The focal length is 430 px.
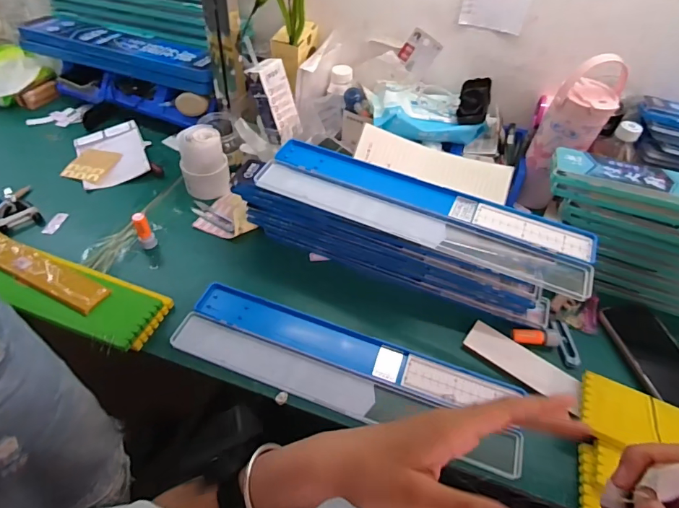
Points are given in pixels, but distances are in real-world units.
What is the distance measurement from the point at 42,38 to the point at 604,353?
1114 mm

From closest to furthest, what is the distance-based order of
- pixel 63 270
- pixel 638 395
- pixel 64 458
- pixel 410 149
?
pixel 64 458 < pixel 638 395 < pixel 63 270 < pixel 410 149

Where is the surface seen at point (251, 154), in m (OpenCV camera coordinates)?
(-0.156, -0.178, 0.760)

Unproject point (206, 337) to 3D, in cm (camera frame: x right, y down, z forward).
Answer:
(-17.4, 10.9, 55.8)

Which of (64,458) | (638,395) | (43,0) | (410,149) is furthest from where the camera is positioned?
(43,0)

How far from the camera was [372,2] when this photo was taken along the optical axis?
716 millimetres

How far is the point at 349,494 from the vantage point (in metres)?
0.29

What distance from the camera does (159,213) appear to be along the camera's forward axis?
0.70m

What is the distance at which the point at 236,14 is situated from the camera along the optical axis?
0.66 meters

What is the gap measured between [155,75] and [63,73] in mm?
260

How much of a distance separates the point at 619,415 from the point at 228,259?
554mm

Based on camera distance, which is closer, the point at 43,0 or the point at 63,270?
the point at 63,270

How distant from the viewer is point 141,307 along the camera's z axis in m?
0.56

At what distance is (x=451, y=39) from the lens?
28.00 inches

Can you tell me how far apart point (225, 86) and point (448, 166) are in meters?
0.41

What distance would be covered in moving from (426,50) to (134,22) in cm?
59.9

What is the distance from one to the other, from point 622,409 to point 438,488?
13.80 inches

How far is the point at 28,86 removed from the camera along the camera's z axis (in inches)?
34.57

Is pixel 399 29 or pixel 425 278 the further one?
pixel 399 29

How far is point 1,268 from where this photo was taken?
0.58 metres

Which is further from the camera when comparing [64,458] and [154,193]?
[154,193]

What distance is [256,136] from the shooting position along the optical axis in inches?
28.51

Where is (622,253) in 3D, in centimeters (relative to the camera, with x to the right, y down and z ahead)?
(39.7, -0.1, 59.9)
